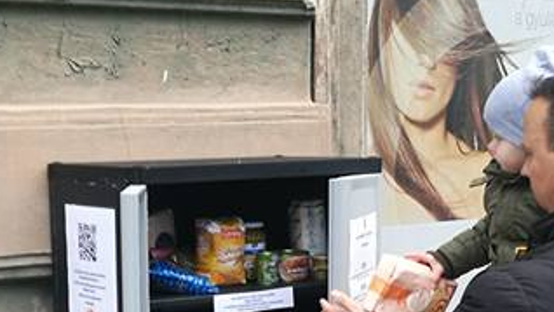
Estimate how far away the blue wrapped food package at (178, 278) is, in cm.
258.6
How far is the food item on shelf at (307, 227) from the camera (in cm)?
276.8
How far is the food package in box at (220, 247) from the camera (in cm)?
262.7
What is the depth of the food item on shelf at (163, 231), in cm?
277.0
